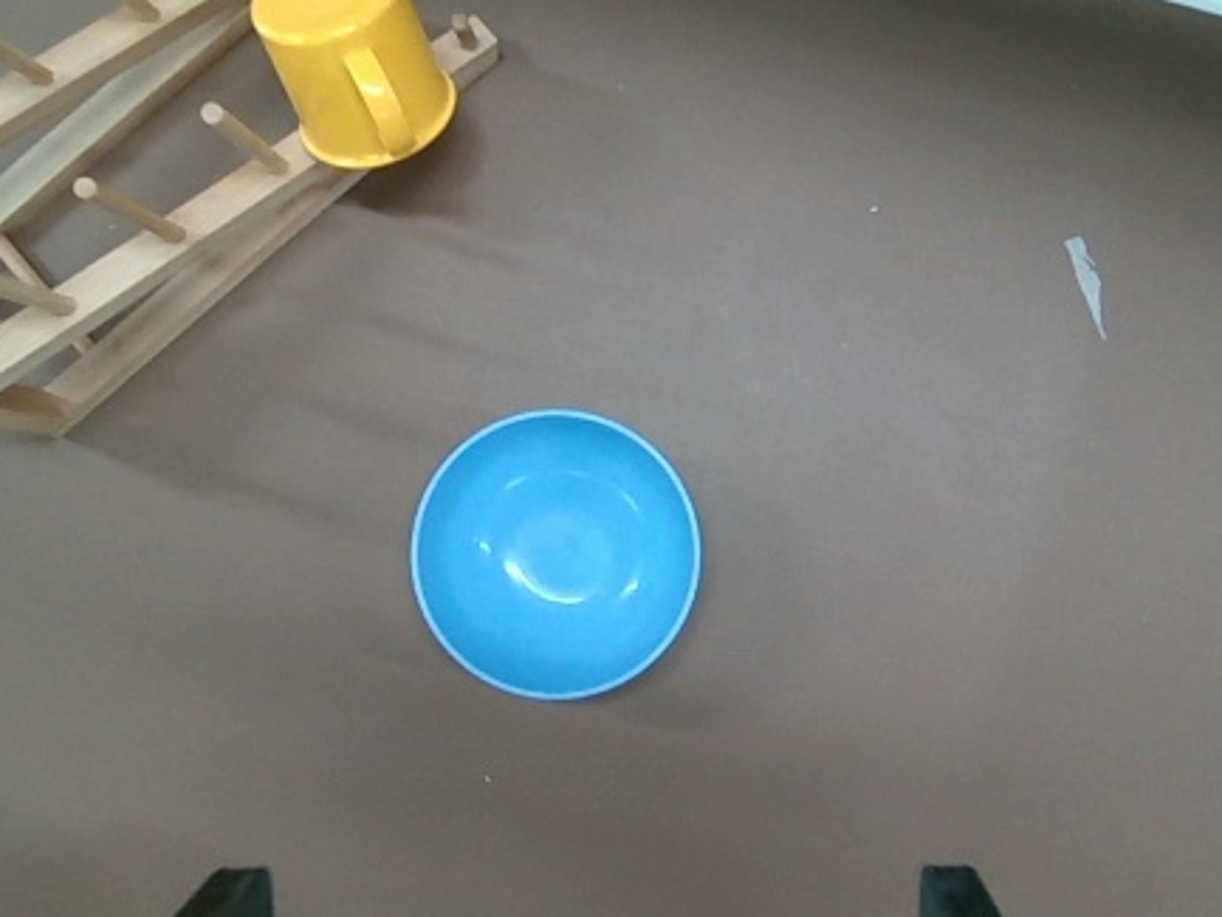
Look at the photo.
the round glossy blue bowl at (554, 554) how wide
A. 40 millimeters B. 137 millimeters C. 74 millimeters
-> B
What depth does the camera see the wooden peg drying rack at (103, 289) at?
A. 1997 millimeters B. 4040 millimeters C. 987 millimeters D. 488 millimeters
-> D
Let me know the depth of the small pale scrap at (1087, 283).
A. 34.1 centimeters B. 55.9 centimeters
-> B
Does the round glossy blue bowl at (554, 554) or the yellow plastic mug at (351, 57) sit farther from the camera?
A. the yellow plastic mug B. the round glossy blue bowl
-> B
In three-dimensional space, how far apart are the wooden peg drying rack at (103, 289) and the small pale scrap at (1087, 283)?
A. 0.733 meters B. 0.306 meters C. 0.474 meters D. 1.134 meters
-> C
